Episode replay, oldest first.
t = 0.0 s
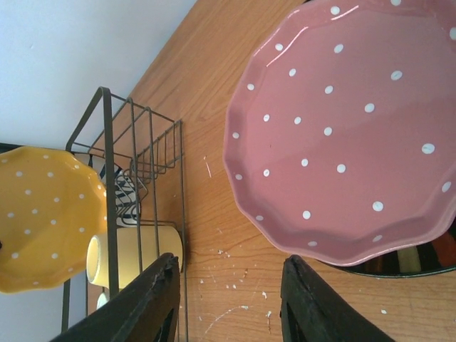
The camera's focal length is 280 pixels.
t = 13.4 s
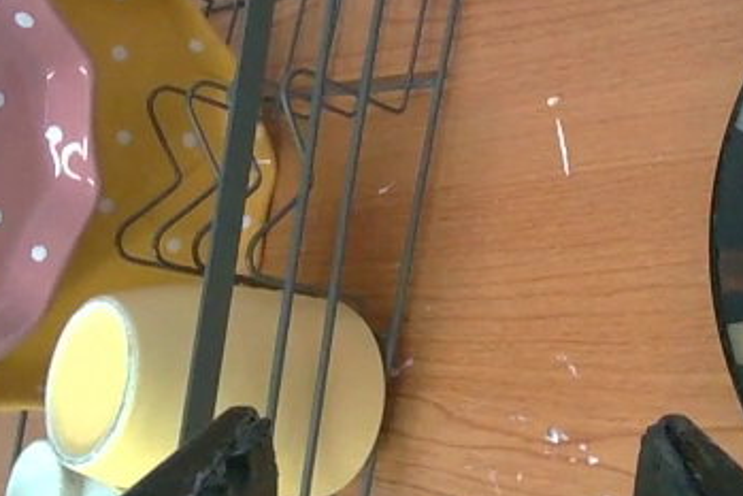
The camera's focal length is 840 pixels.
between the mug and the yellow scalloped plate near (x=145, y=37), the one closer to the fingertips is the mug.
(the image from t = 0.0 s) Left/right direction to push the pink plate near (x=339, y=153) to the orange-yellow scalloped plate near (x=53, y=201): left.
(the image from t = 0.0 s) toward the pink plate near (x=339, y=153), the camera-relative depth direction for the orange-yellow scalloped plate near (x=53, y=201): closer
